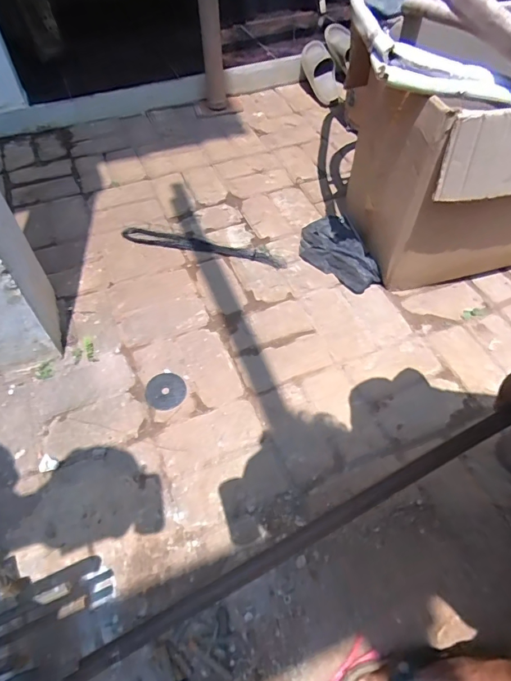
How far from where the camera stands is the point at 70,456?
857mm

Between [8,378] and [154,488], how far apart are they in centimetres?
43.6

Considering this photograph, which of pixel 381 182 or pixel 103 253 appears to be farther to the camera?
pixel 103 253

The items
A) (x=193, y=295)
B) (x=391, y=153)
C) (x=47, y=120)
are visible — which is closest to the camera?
(x=391, y=153)

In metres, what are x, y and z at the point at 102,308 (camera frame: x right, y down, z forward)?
(-0.393, -0.084, 1.094)

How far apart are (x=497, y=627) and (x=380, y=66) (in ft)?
3.12

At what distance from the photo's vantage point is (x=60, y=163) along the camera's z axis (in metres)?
1.52

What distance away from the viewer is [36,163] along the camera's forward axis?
152.0 centimetres

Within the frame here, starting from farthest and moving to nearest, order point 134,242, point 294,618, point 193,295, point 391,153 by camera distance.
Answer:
1. point 134,242
2. point 193,295
3. point 391,153
4. point 294,618

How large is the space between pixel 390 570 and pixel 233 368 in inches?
19.26

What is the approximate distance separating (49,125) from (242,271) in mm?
1112

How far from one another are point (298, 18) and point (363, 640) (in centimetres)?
239.5

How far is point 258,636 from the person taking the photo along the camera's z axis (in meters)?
0.69

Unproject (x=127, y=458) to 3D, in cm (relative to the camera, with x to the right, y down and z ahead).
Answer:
(-25.5, 23.2, 85.8)

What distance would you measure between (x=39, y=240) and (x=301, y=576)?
1.11 metres

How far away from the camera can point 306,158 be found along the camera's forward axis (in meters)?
1.52

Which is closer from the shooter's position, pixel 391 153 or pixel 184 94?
pixel 391 153

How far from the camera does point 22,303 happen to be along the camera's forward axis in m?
0.82

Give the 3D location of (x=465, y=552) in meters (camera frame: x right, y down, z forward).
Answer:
(0.363, 0.365, 0.766)

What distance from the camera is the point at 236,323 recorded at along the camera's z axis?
106.9cm

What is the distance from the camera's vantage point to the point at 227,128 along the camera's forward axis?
66.24 inches

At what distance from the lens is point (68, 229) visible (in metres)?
1.29

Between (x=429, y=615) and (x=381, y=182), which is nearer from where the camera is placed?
(x=429, y=615)
